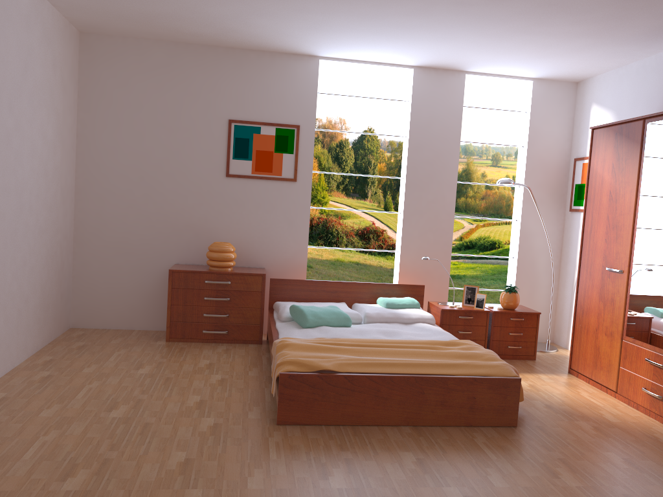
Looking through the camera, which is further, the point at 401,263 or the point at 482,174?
the point at 482,174

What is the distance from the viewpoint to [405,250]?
217 inches

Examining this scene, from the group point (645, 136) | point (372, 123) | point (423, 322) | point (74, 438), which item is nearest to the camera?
point (74, 438)

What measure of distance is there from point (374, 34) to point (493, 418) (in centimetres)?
296

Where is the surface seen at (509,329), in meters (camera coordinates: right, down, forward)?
(1.55, 0.70, 4.99)

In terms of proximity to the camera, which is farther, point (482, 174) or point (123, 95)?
point (482, 174)

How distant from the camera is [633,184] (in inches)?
158

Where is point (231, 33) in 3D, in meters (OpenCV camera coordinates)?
(-0.82, -1.76, 4.72)

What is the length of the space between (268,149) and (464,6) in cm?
220

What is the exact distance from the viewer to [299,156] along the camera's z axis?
5303 mm

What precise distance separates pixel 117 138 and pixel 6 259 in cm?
174

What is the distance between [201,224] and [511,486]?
3532 millimetres

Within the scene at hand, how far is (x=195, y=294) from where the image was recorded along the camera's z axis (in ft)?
16.0

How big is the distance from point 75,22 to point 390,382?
383 cm

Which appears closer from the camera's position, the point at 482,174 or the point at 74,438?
the point at 74,438

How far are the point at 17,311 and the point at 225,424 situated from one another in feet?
5.95

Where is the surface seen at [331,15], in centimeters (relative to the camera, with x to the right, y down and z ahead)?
(0, -167, 411)

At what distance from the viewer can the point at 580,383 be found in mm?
4414

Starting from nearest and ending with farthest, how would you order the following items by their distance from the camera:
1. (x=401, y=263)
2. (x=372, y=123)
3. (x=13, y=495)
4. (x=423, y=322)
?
1. (x=13, y=495)
2. (x=423, y=322)
3. (x=401, y=263)
4. (x=372, y=123)

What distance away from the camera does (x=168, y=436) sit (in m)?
2.96

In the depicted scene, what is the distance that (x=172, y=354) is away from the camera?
4.50m

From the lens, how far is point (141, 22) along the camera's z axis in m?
4.55

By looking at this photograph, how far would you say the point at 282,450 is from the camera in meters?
2.88
